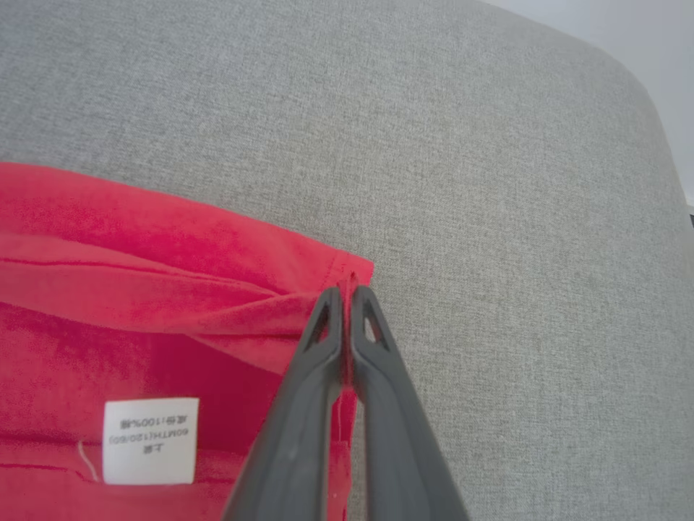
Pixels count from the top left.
(1) Locate the white care label and estimate the distance from the camera (cm).
Solution: (151, 441), 11.6 cm
(2) what's the real distance the spot at pixel (533, 312) to the spot at pixel (305, 208)
(in cm)
Solution: 12.6 cm
(3) distance from camera to the spot at pixel (410, 350)? (in cm)
Solution: 15.5 cm
